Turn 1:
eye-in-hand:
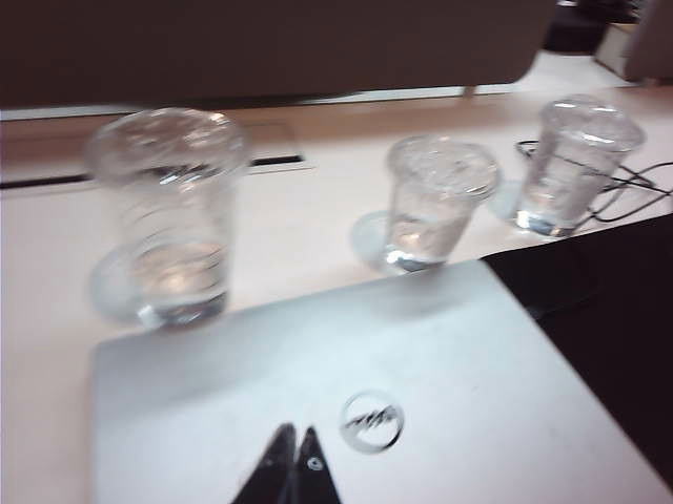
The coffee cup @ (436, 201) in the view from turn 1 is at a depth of 372 millimeters.
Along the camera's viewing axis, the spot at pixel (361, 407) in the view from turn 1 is 317 millimeters out.
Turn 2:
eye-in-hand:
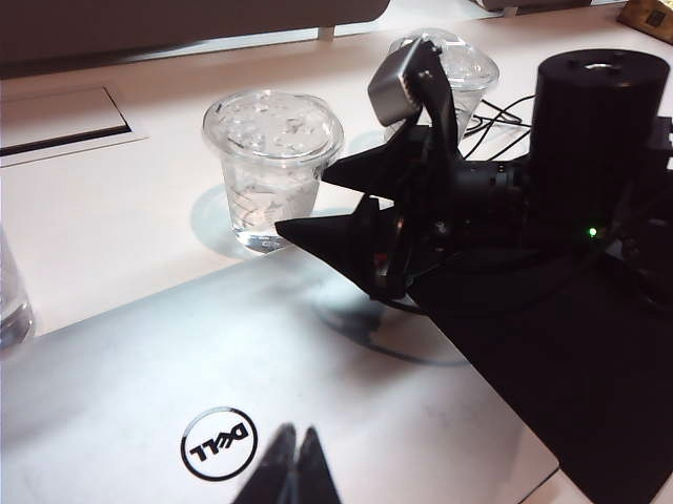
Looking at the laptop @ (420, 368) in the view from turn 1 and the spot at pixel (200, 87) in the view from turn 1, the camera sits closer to the laptop @ (420, 368) in the view from turn 1.
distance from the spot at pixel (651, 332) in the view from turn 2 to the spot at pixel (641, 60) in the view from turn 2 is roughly 232 millimeters
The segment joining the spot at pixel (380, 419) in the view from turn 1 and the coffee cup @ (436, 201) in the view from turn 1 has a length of 168 millimeters.
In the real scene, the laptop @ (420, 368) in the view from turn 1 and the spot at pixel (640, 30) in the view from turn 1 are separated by 787 millimeters, point to point.
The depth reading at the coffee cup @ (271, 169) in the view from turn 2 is 308 millimeters.
